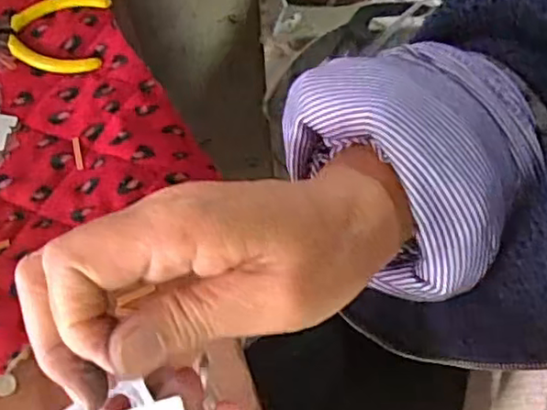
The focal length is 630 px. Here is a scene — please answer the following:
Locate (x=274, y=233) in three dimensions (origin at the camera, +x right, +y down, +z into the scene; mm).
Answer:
(0, 10, 212)

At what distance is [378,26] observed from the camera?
1074 millimetres

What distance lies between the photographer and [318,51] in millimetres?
1072

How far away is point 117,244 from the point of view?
200 mm

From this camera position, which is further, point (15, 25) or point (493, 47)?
point (15, 25)

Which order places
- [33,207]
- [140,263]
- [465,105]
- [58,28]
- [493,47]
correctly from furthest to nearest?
[58,28] → [33,207] → [493,47] → [465,105] → [140,263]

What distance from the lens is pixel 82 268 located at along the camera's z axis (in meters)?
0.199

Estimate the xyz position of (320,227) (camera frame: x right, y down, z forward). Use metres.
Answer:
(0.016, 0.008, 0.223)

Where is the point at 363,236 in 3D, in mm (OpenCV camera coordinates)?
(33, 12, 235)

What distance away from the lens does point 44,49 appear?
40.1cm

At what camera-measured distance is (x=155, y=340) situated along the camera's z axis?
0.207 metres

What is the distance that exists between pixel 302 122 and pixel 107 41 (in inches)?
6.56

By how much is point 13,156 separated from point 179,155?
0.328ft

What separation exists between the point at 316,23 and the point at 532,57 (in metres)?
1.069

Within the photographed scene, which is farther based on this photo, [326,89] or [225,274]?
[326,89]

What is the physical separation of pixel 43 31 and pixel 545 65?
0.291m

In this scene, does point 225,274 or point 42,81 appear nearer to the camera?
point 225,274

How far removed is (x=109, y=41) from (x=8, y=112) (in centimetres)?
7.6

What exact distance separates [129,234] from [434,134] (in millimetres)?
135

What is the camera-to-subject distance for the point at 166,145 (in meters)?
0.365

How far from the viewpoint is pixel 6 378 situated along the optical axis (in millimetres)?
315

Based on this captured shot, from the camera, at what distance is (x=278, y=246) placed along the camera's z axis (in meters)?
0.212

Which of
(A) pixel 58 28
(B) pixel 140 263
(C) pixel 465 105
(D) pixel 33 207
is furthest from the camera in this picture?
(A) pixel 58 28
